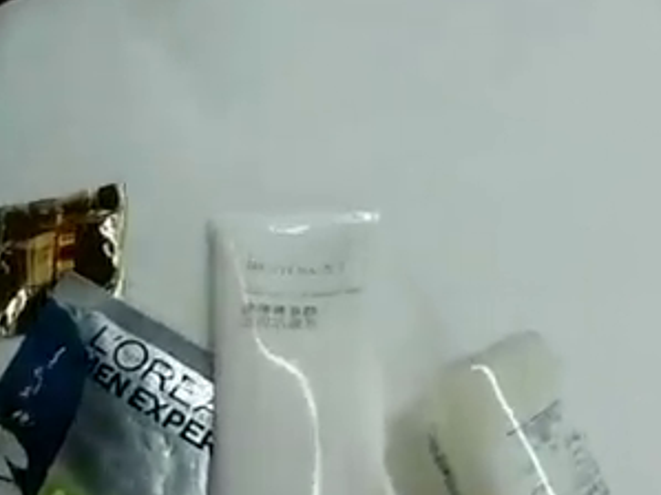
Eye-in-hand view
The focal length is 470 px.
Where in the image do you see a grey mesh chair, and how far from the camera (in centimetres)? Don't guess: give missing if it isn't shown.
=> missing
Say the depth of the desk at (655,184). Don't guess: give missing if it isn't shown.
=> Along the camera's viewing axis, the desk at (655,184) is 21.1 centimeters out.
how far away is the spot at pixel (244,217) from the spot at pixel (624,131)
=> The spot at pixel (624,131) and the spot at pixel (244,217) sit about 22.4 centimeters from each other.
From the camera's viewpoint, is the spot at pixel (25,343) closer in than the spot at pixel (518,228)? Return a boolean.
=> true
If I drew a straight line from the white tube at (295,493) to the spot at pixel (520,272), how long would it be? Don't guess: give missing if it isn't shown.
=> distance from the white tube at (295,493) to the spot at pixel (520,272) is roughly 11.8 centimeters
